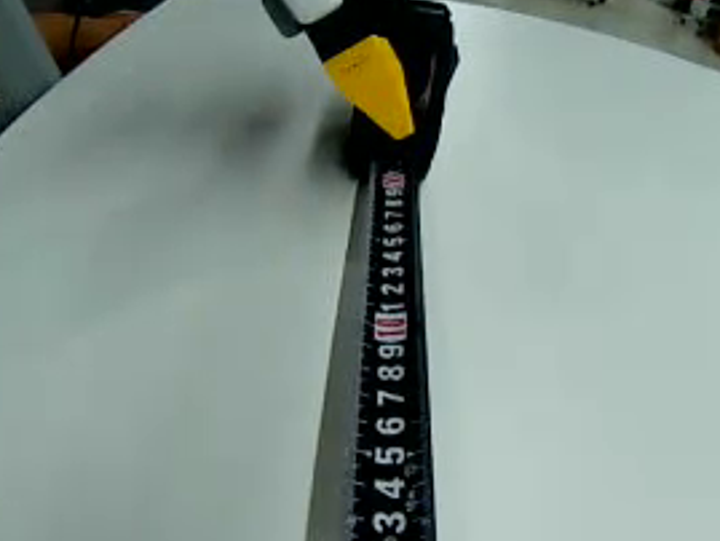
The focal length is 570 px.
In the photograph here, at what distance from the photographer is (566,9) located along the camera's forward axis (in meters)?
3.455

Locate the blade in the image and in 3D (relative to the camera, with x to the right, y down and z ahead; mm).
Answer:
[389,381], at (8, 32, 162)

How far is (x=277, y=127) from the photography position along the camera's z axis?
1.106ft

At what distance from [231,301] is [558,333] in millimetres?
136

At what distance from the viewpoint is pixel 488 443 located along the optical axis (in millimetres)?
184

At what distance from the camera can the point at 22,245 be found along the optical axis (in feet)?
0.800

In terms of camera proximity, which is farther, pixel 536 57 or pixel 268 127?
pixel 536 57

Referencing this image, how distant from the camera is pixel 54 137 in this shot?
32.3cm

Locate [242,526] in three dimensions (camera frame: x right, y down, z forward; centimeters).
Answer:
(-3.7, 7.6, 15.6)

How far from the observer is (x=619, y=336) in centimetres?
22.9

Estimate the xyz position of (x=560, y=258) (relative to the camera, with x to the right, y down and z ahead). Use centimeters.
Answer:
(9.7, -0.7, 26.4)

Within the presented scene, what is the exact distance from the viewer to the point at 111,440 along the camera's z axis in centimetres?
17.3

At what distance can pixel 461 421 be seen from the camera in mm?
190

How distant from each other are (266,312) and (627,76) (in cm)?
46.2

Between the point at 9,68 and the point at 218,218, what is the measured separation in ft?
0.853

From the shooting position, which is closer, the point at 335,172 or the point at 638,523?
the point at 638,523

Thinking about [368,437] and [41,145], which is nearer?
[368,437]

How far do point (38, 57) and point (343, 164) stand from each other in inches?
11.09
